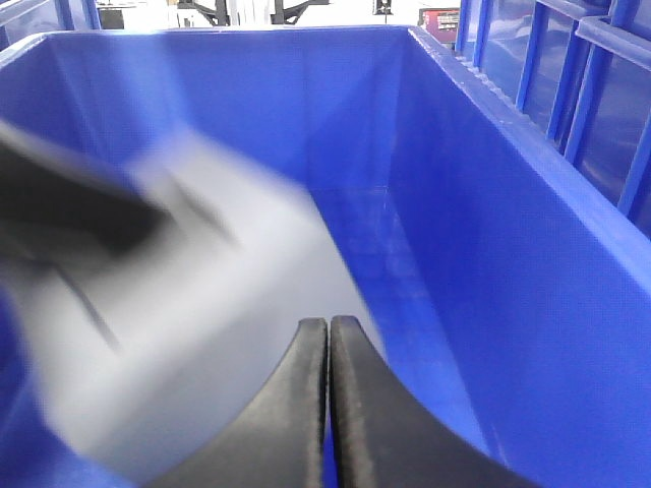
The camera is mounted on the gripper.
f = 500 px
lens-to-point at (469, 269) distance	31 cm
distance camera to the point at (165, 74)	47 cm
true distance the point at (111, 245) to the point at (197, 67)	33 cm
the point at (79, 381) camera distance	13 cm
Euclidean the point at (97, 242)–the point at (79, 381)	6 cm
the point at (111, 245) or the point at (197, 67) in front	the point at (111, 245)
line length the point at (360, 71) to the point at (165, 74)	18 cm
